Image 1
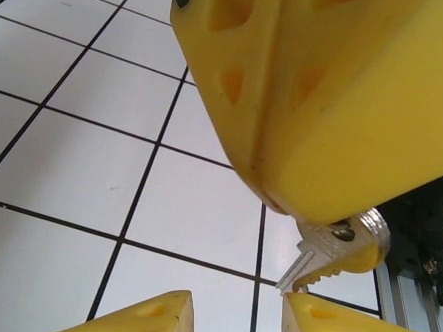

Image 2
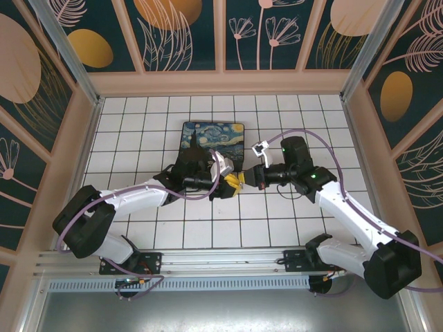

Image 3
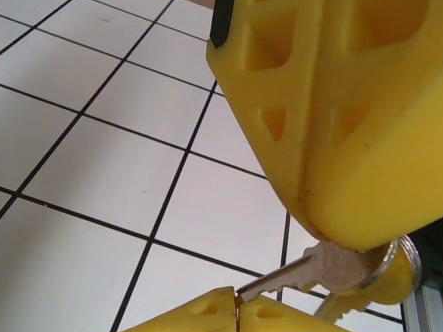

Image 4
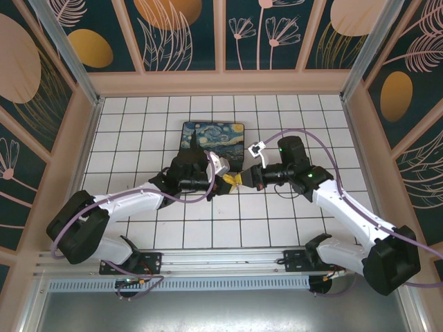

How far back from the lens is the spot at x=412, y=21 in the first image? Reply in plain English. 1.5 in from the camera.
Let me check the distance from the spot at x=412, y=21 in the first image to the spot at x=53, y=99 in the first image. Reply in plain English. approx 13.5 in
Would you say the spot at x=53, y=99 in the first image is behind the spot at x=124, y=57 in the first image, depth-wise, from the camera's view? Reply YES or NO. NO
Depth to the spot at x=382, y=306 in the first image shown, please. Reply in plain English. Estimated at 11.7 in.
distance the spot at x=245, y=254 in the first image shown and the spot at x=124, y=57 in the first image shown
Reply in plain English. 9.5 in or so.
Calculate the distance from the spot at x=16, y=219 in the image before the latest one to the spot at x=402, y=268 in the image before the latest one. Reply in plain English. Roughly 10.3 in in a straight line.
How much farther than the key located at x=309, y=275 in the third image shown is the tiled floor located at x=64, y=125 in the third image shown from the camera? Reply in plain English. The tiled floor located at x=64, y=125 in the third image shown is 10.3 in farther back.
